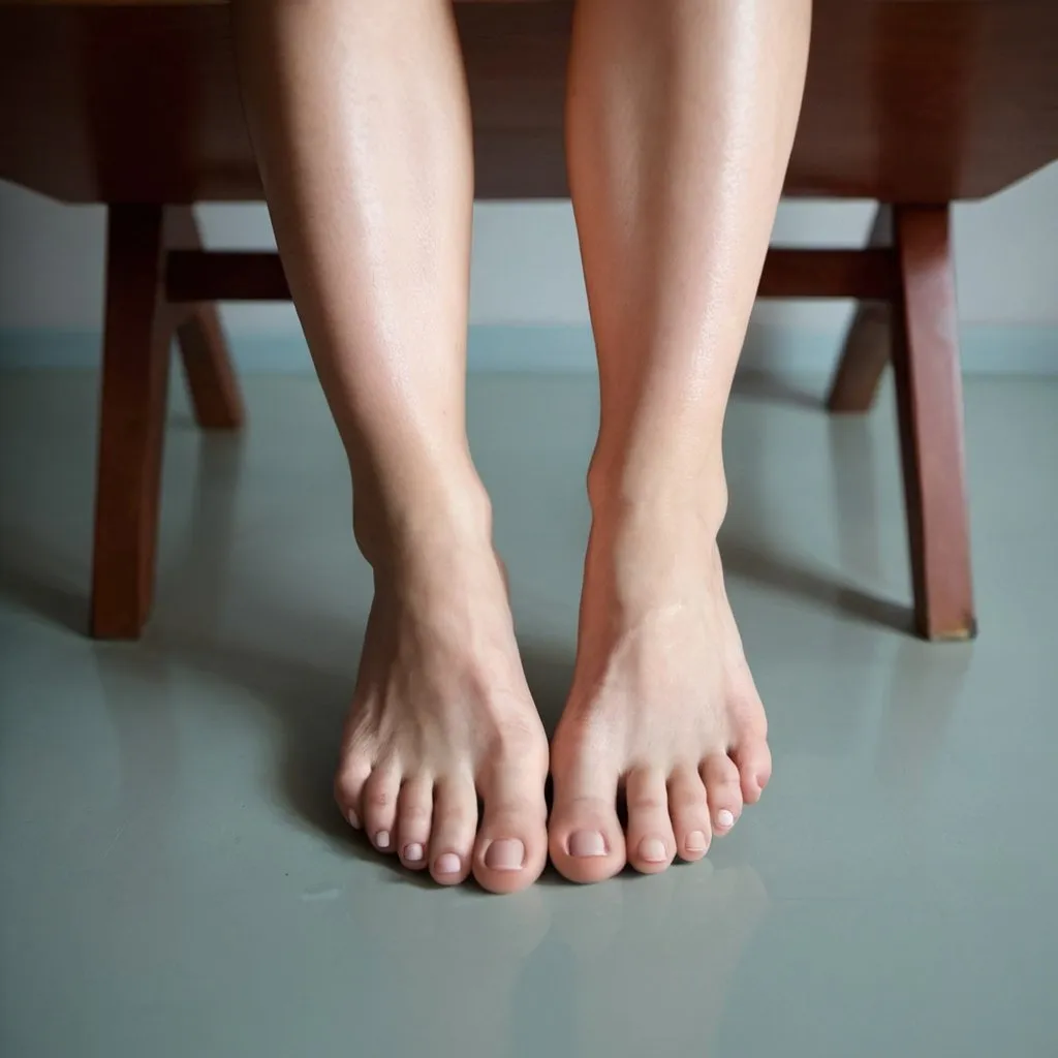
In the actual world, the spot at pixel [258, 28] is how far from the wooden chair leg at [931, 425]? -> 485 mm
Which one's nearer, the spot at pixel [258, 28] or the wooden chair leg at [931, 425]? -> the spot at pixel [258, 28]
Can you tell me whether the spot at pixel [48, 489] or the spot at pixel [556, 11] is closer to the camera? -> the spot at pixel [556, 11]
